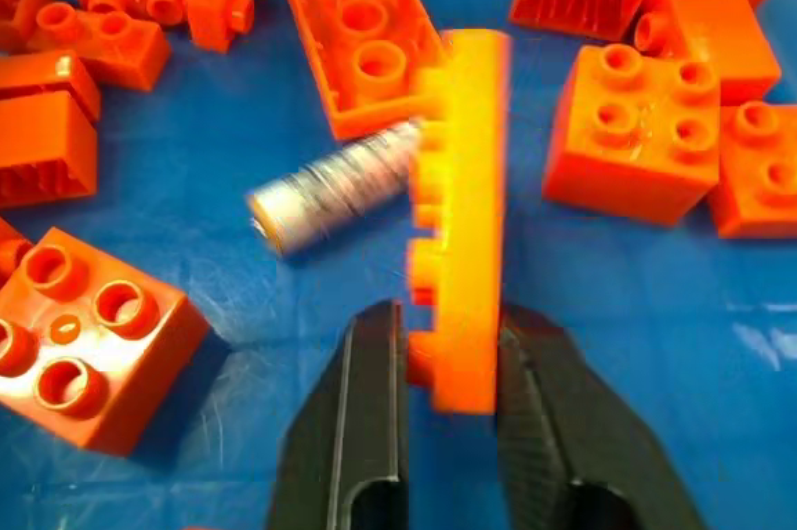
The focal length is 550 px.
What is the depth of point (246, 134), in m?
0.138
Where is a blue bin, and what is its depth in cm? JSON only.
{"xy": [688, 318], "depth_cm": 11.8}
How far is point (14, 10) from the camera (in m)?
0.138
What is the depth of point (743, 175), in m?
0.118
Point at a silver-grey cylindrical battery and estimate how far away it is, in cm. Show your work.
Pixel: (299, 207)
Edge pixels: (327, 156), (356, 216)
Size in pixels = √((356 - 327)² + (216 - 156)²) = 67 px
Actual size ≈ 1.5 cm
Distance = focal length · actual size / size in pixels = 550 · 1.5 / 67 = 12.3 cm
